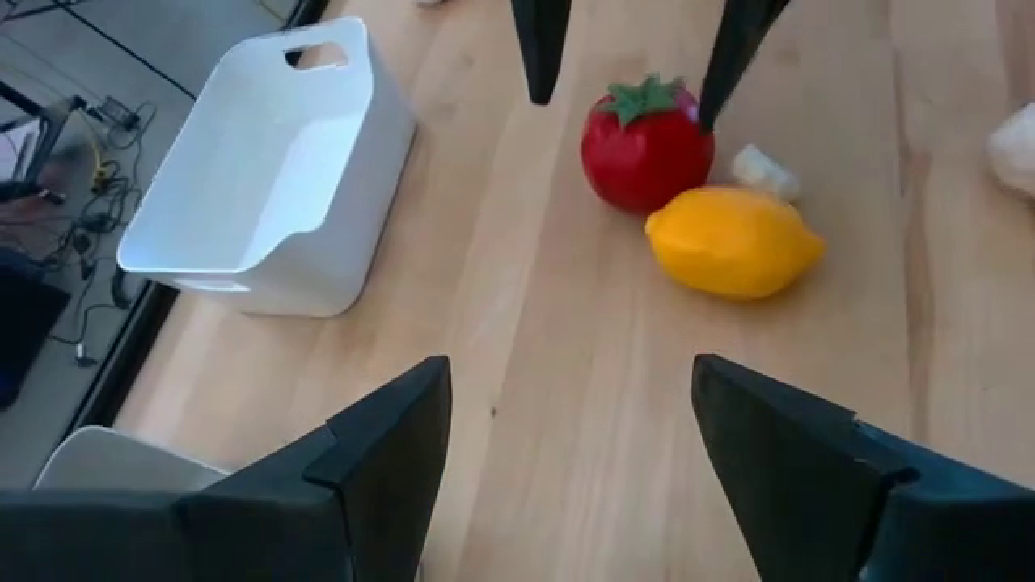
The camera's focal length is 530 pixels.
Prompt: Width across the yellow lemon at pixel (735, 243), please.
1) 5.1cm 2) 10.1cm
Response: 1)

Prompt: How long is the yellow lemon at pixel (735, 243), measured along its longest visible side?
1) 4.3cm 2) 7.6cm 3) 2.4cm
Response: 2)

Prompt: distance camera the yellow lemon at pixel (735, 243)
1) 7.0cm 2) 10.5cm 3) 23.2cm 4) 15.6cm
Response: 3)

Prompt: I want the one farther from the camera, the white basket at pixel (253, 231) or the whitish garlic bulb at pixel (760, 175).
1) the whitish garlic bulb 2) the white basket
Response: 2)

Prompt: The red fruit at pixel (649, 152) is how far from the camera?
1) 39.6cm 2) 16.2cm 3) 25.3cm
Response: 3)

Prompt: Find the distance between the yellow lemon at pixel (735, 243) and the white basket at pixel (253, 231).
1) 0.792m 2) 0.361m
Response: 2)

